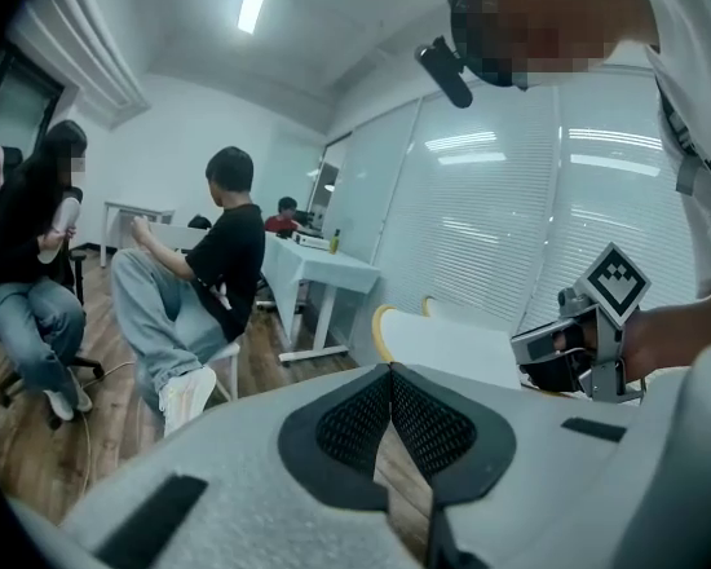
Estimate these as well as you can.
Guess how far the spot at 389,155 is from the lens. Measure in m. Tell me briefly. It's roughly 1.45 metres from the lens.
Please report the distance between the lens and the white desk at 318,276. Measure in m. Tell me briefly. I'd say 1.11 metres.
